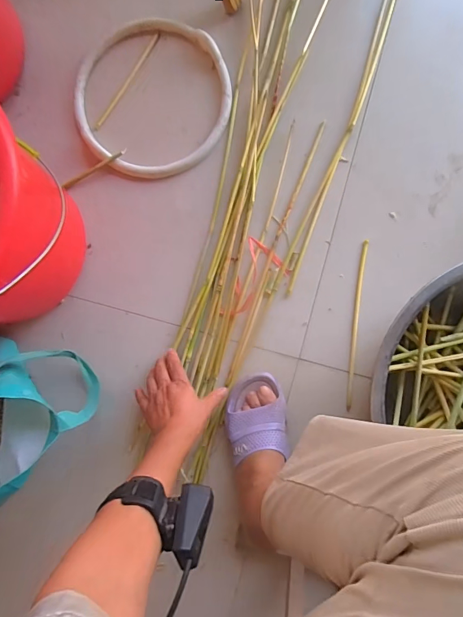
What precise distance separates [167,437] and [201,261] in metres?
0.287

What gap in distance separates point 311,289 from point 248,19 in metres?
0.472

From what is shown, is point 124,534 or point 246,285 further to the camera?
point 246,285

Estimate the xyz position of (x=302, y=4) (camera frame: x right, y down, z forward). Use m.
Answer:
(0.117, -0.502, 0.649)

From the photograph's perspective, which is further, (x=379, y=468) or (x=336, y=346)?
(x=336, y=346)

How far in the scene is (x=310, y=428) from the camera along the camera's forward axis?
0.478m

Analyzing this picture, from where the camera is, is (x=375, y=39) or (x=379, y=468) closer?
(x=379, y=468)

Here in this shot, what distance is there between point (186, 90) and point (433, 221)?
18.12 inches

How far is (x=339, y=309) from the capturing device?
63.3 centimetres

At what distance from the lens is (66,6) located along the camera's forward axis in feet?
2.238

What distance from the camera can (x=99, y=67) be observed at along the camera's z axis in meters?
0.679

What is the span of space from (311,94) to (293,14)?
142 mm

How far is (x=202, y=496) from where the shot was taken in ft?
1.291

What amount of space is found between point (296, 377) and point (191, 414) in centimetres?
19.7

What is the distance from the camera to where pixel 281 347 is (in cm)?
63.5

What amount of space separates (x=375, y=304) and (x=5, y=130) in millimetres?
542

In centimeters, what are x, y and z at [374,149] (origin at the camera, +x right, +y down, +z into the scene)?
(23.2, -25.8, 64.0)

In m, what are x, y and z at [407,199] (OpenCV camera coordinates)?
(0.286, -0.177, 0.638)

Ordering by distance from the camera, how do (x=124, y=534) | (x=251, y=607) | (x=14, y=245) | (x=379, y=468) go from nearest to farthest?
(x=379, y=468), (x=124, y=534), (x=14, y=245), (x=251, y=607)

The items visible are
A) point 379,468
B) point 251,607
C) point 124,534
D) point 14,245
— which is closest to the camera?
point 379,468

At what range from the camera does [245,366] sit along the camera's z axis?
2.068 feet

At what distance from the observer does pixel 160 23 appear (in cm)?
65.9

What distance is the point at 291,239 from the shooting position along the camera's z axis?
2.092ft
